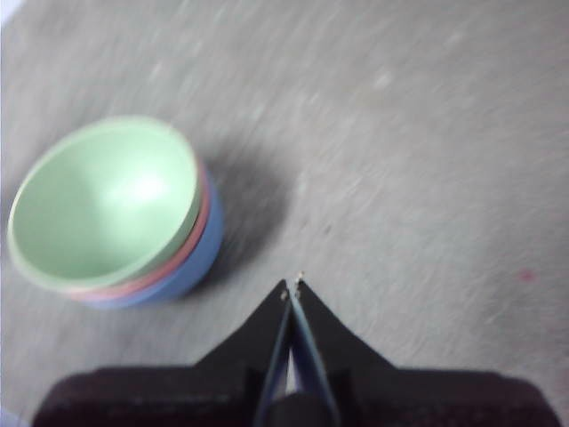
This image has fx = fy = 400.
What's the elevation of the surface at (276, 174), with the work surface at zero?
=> Measured up from the work surface, the surface at (276, 174) is at 0.0 cm.
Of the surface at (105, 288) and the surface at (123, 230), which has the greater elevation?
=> Of the surface at (105, 288) and the surface at (123, 230), the surface at (105, 288) is higher.
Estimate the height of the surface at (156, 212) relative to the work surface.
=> The surface at (156, 212) is 3.3 cm above the work surface.
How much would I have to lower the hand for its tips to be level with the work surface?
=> To bring its tips level with the work surface, the hand must descend 20.0 cm.
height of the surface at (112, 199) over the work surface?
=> Relative to the work surface, the height of the surface at (112, 199) is 5.5 cm.
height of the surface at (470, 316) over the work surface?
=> Measured up from the work surface, the surface at (470, 316) is at 0.0 cm.
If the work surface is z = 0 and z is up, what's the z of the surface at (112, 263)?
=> Relative to the work surface, the height of the surface at (112, 263) is 3.9 cm.
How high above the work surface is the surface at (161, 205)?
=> Relative to the work surface, the height of the surface at (161, 205) is 3.6 cm.
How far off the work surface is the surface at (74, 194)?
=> The surface at (74, 194) is 8.2 cm above the work surface.
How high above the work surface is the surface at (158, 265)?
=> Relative to the work surface, the height of the surface at (158, 265) is 9.3 cm.
